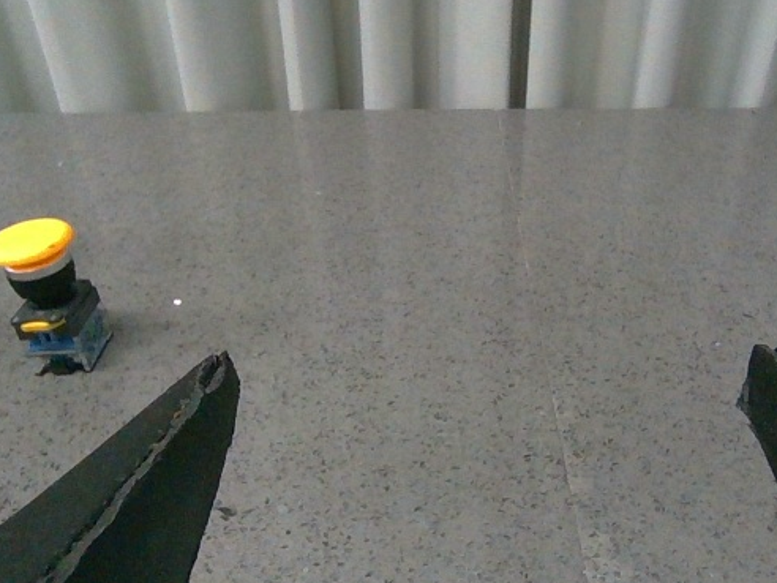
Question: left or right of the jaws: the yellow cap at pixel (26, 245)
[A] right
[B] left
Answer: B

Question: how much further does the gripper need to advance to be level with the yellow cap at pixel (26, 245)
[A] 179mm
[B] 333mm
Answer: A

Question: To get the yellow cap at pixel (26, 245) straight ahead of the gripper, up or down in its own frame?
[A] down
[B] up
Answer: A

